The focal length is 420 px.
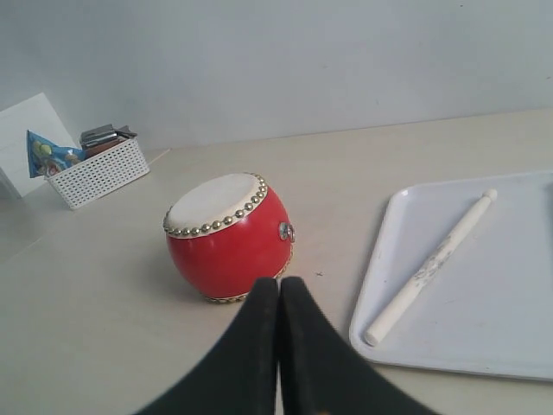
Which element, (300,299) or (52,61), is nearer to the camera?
(300,299)

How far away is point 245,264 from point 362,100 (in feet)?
1.379

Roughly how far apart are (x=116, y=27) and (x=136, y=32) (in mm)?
60

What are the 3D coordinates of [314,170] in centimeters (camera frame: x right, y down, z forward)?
(6.5, -3.4, 69.3)

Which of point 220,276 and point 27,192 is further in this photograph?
point 27,192

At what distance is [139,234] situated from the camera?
0.715 metres

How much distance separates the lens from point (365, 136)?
0.744 m

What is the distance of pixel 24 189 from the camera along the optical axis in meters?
1.254

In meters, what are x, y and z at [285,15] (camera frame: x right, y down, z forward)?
(0.018, -0.295, 0.720)

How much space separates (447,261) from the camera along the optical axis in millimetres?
408

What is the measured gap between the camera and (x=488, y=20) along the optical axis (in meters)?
0.569

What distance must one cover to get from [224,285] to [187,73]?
60.8cm

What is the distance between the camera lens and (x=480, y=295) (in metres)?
0.362

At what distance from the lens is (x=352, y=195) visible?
0.580m

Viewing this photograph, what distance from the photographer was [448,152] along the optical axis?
59.1 centimetres

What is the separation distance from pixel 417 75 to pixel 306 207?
278 mm

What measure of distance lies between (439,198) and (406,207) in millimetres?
38

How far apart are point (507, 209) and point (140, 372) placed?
40.6cm

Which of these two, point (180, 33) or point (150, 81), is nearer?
point (180, 33)

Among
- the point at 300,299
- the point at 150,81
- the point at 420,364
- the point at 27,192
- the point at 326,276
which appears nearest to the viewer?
the point at 300,299

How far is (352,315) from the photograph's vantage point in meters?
0.392

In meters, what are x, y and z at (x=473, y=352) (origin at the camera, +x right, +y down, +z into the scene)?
(0.147, 0.119, 0.319)

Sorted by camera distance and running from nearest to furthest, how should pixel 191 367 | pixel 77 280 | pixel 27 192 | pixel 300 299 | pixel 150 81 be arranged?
pixel 300 299 → pixel 191 367 → pixel 77 280 → pixel 150 81 → pixel 27 192
